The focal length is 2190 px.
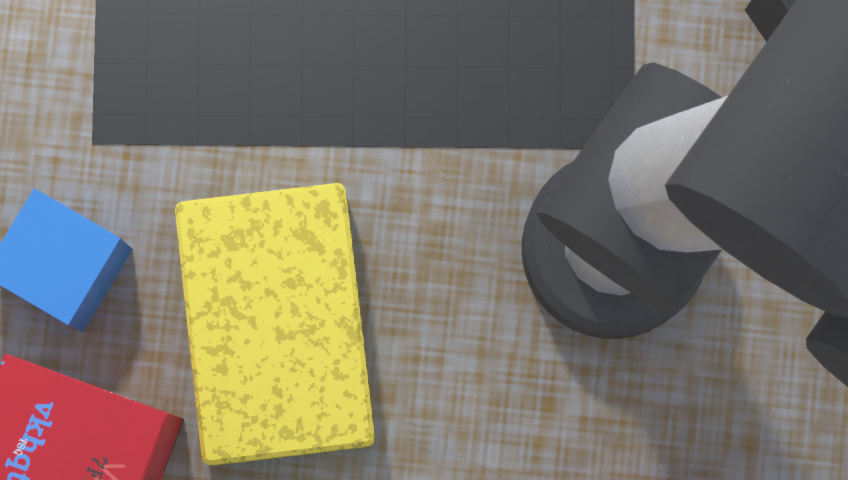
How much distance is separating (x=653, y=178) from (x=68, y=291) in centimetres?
33.0

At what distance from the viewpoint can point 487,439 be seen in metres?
0.966

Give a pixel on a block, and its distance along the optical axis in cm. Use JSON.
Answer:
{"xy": [60, 260], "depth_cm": 93.2}

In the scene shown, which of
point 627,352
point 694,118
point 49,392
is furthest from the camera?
point 627,352

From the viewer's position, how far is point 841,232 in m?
0.558

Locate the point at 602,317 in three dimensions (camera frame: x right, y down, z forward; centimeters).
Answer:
(7.6, 3.3, 93.8)

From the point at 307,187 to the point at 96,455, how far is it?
149 mm

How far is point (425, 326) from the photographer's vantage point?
3.189 ft

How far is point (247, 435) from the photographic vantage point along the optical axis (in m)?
0.938

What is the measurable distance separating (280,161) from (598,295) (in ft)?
0.513

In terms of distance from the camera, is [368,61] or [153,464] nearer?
[153,464]

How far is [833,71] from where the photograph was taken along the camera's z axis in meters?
0.562

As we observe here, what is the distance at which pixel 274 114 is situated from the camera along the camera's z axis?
3.222ft

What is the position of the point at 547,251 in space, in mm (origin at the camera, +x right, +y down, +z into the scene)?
(53, 5, 941)

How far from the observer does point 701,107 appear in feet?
2.190

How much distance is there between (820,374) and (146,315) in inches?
11.80

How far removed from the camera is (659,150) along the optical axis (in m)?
0.687

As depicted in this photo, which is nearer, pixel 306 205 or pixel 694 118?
pixel 694 118
